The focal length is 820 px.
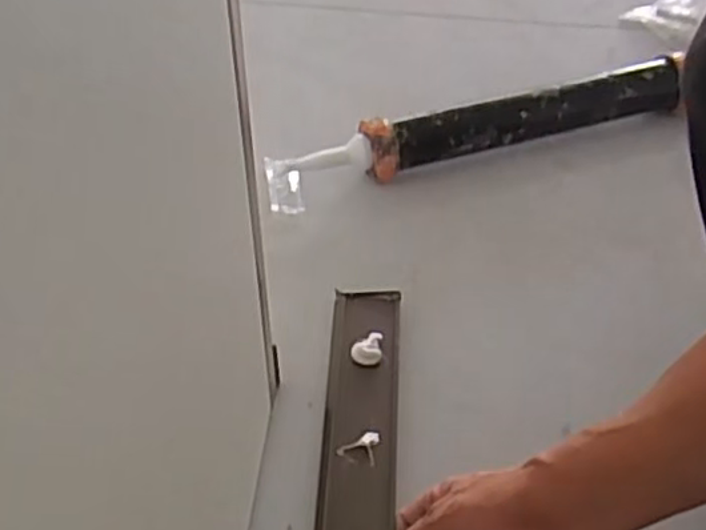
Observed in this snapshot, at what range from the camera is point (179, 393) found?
22.97 inches

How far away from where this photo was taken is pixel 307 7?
1.093 meters

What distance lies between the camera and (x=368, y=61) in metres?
1.019

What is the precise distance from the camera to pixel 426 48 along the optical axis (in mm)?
1041

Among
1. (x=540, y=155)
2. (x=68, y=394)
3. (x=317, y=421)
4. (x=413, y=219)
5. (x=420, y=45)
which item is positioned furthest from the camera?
(x=420, y=45)

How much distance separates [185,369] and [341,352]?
0.500ft

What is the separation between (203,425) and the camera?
0.584 m

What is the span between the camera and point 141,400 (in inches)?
22.68

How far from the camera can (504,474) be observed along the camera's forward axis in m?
0.506

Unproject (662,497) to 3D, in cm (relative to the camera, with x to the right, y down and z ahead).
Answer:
(16.7, 12.5, 43.6)

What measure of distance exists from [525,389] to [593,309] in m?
0.112

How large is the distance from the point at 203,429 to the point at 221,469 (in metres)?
0.031

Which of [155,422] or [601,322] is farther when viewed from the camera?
[601,322]

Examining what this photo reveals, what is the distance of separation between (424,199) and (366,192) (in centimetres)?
6.0

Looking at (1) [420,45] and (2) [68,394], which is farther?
(1) [420,45]

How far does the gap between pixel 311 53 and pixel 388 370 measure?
491mm

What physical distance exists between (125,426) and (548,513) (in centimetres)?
29.0

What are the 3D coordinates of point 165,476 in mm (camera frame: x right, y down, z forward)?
(-131, 147, 570)

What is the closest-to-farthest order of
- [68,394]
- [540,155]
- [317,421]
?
[68,394]
[317,421]
[540,155]

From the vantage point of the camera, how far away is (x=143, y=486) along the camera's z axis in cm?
56.4

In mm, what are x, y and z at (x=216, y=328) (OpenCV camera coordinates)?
(-100, 46, 599)

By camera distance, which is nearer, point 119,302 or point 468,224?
point 119,302

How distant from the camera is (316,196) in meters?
0.818
